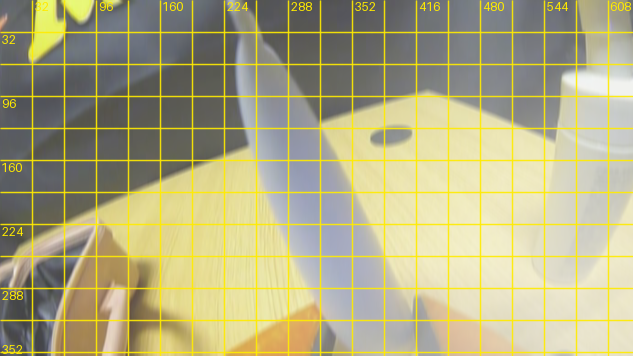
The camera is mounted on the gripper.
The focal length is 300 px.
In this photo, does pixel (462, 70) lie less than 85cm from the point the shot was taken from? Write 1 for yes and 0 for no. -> 1
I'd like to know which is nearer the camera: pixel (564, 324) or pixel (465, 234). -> pixel (564, 324)
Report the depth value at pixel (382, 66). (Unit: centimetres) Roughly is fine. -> approximately 42cm
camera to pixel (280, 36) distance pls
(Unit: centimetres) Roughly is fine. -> approximately 37cm
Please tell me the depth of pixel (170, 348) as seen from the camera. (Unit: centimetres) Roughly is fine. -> approximately 16cm
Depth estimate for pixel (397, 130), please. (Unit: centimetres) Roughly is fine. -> approximately 35cm
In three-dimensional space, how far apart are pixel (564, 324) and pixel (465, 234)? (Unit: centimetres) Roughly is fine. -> approximately 10cm
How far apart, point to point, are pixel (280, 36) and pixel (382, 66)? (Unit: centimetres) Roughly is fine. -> approximately 17cm
